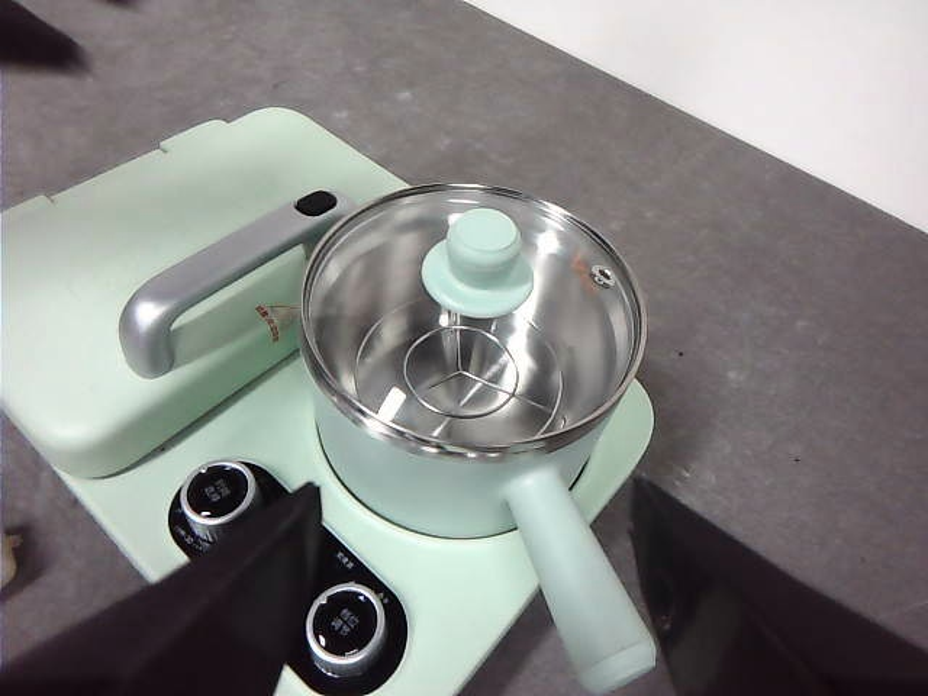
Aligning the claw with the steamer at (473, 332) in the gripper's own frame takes 0.2 centimeters left and 3.4 centimeters down.
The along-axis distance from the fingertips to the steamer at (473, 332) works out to 18.7 centimeters.
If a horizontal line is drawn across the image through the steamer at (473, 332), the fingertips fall below it.
